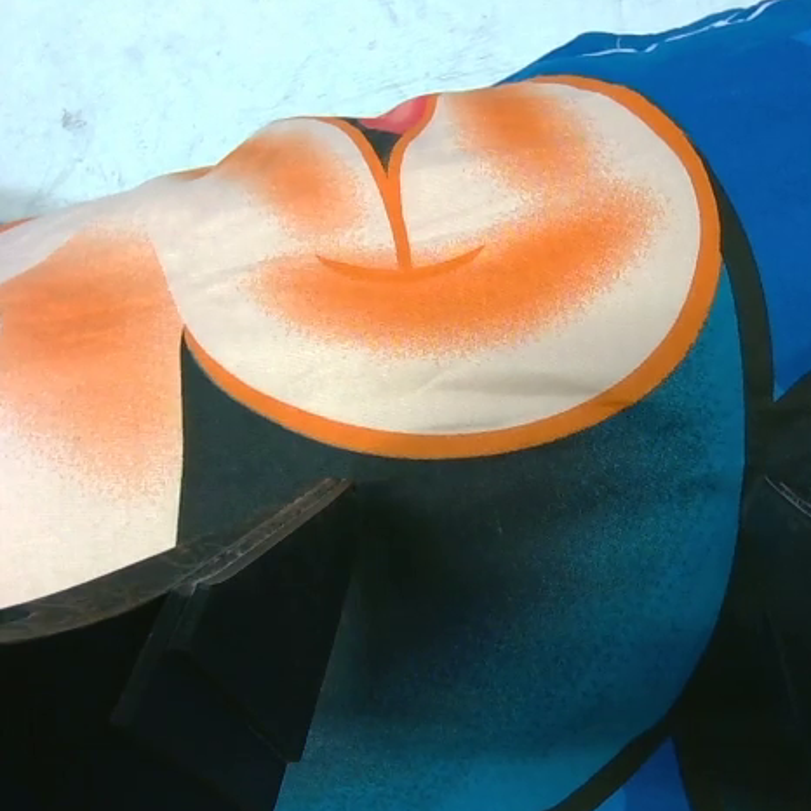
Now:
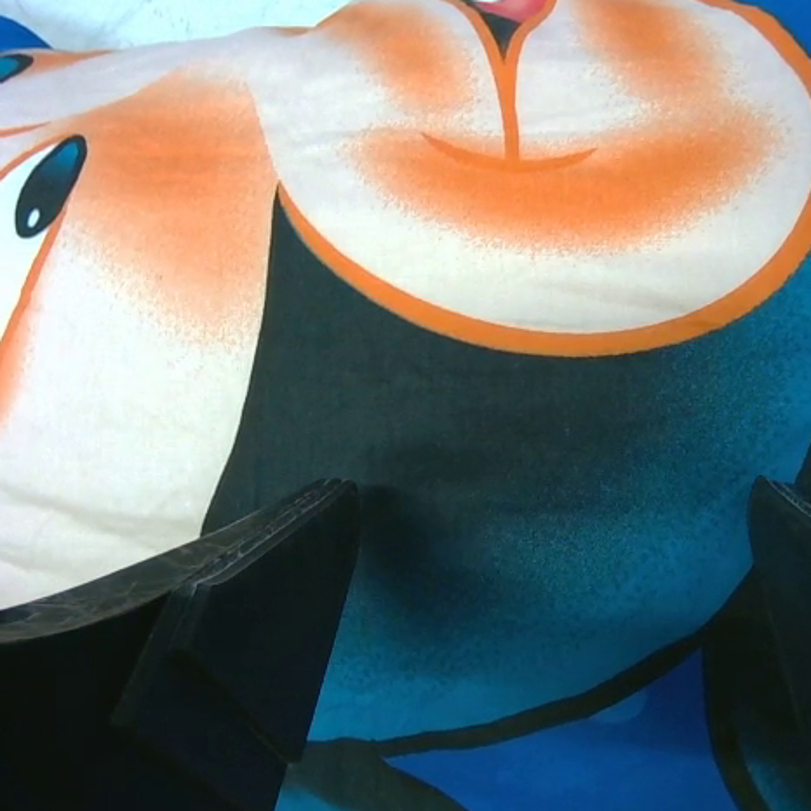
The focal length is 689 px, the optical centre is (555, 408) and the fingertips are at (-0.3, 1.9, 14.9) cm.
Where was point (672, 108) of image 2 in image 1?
[553, 195]
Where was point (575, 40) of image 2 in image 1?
[454, 143]
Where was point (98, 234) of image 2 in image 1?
[14, 404]
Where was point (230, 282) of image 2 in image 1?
[147, 433]
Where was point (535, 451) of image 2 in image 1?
[472, 555]
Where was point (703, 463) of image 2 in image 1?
[642, 540]
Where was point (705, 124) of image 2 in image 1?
[586, 206]
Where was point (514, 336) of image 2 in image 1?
[432, 443]
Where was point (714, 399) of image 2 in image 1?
[639, 474]
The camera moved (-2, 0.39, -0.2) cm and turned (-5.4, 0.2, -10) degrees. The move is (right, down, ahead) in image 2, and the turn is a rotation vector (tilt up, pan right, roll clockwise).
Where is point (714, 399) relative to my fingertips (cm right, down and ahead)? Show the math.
In image 1: (639, 474)
Lens distortion: small
Without the rotation = (639, 474) rotated by (5.4, -0.2, 10) degrees = (629, 422)
Parallax in x = 629 - 714 = -85 px
Pixels from centre = 629 - 555 = 74 px
Depth = (focal length * move right - pixels from centre * move ahead) / parallax = (689 * (-2) - 74 * (-0.2)) / (-85) = (-1378 - (-14.8)) / (-85) = -1363.2 / (-85) = 16.0 cm
Right of the camera = (x - centre x) * depth / focal length = (714 - 555) * 16.0 / 689 = 3.7 cm
Down from the camera = (y - centre y) * depth / focal length = (399 - 408) * 16.0 / 689 = -0.2 cm
From the fingertips = (right, down, depth) - fingertips = (3.7, -0.2, 16.0) - (-0.3, 1.9, 14.9) = (4.0, -2.1, 1.1) cm
Is that point where the fingertips would close? no
